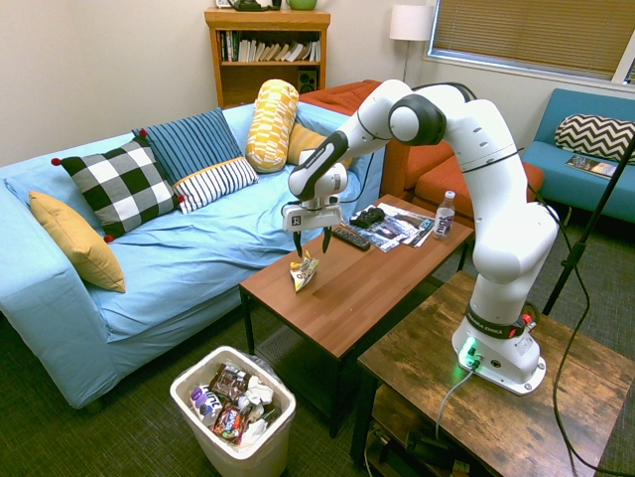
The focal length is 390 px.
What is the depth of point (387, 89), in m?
0.86
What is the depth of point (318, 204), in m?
1.22
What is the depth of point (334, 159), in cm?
98.0
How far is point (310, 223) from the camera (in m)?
1.26
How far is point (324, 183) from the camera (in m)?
1.09
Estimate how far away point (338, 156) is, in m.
0.97
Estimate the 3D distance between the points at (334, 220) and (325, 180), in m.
0.23
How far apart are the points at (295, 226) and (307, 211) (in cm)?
6.0
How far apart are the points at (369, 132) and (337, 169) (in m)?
0.22
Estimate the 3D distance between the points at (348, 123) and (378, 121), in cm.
8.7
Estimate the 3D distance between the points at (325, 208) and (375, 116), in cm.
41.7
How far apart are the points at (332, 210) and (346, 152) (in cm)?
33.9
